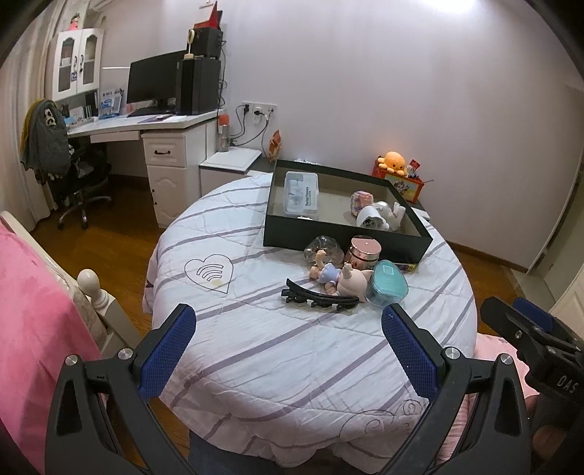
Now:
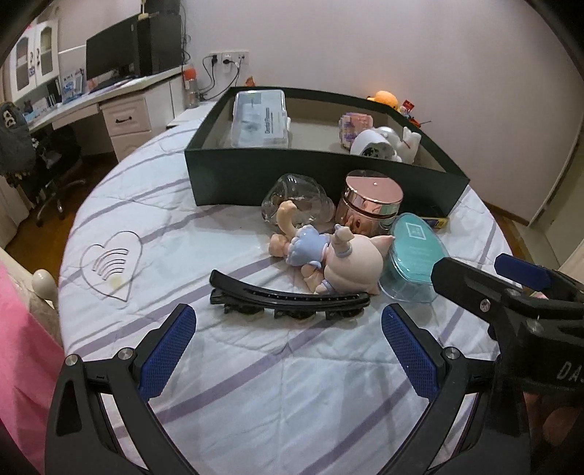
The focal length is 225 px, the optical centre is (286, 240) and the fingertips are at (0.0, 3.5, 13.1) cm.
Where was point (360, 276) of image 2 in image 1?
[354, 288]
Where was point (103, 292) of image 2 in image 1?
[208, 287]
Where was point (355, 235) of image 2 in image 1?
[353, 269]
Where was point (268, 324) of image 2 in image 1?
[308, 309]
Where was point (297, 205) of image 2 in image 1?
[326, 252]
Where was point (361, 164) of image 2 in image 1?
[360, 232]
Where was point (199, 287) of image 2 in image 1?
[272, 289]
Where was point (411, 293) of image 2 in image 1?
[382, 300]
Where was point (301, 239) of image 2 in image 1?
[326, 269]
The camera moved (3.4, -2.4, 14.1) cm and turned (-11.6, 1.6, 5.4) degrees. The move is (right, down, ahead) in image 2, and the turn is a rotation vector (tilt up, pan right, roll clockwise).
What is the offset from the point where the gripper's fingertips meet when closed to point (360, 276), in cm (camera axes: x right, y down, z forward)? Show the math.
Match in image 1: (354, 288)
Lens distortion: small
Corrected for the turn = (354, 288) rotated by (11.6, -1.6, -5.4) degrees = (348, 236)
Shift in y = 236 - 276 = -40 px
Pixels from centre = 236 - 240 = -4 px
Depth = (focal length * move down - pixels from centre * move ahead) / shift = (225 * (-2.4) - (-4) * 14.1) / (-40) = (-540 - (-56.4)) / (-40) = -483.6 / (-40) = 12.1 cm
Right of the camera ≈ 4.2 cm
Down from the camera ≈ 2.0 cm
Offset = (right, down, depth) - fingertips = (4.2, 2.0, 12.1) - (0.0, 3.5, 13.1) = (4.2, -1.5, -1.0) cm
Between the fingers? maybe
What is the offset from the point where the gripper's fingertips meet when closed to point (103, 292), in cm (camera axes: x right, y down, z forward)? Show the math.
Match in image 1: (208, 287)
Lens distortion: too large to triangulate
Depth ≈ 12.0 cm
Right of the camera ≈ -13.3 cm
Down from the camera ≈ 3.8 cm
Offset = (right, down, depth) - fingertips = (-13.3, 3.8, 12.0) - (0.0, 3.5, 13.1) = (-13.3, 0.3, -1.1) cm
Between the fingers? no
